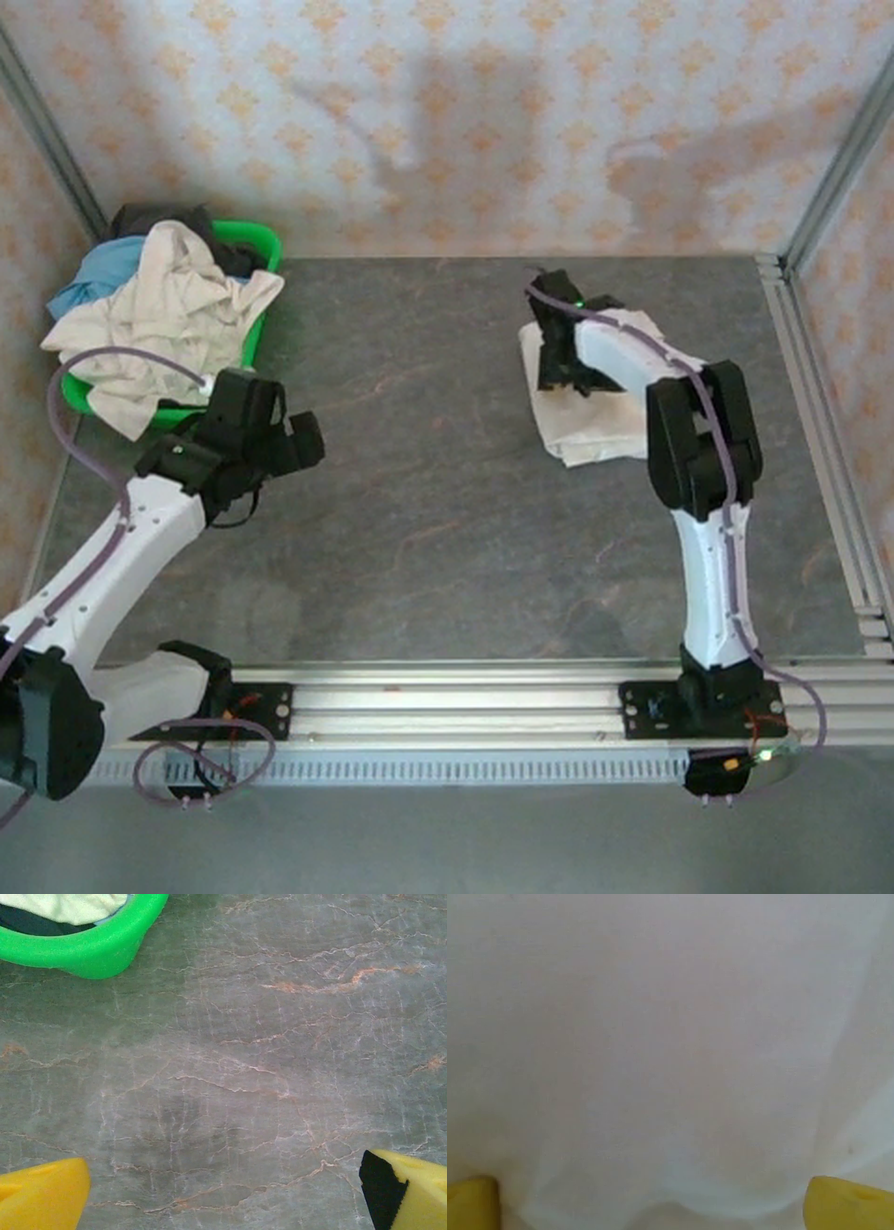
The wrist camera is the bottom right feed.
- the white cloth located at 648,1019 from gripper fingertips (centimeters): 5.0
